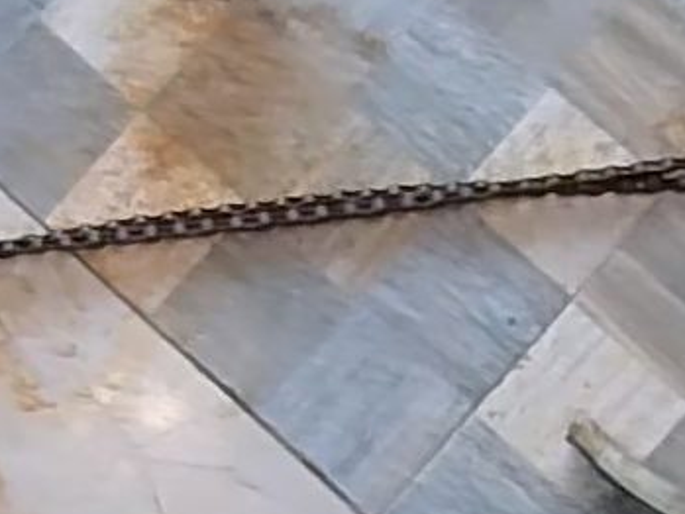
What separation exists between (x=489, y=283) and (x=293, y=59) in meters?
0.13

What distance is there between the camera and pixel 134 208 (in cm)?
52.3

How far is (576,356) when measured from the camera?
539 millimetres

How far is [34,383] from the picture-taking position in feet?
1.71

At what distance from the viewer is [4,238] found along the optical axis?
0.52 meters

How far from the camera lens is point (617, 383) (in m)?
0.54

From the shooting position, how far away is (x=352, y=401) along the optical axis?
53.2cm

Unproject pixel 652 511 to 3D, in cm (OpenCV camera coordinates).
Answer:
(13.0, 10.7, 52.4)

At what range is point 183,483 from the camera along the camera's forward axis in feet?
1.73

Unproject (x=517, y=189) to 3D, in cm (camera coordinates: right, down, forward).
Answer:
(7.6, -3.0, 53.1)

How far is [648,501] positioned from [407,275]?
139mm

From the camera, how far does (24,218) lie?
0.52m

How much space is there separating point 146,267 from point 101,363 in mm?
48

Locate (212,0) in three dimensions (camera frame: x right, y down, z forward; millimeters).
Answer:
(-59, -117, 527)

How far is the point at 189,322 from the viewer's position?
526mm

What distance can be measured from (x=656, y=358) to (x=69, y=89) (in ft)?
0.95

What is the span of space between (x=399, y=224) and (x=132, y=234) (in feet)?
0.39

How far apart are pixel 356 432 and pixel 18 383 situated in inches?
6.05
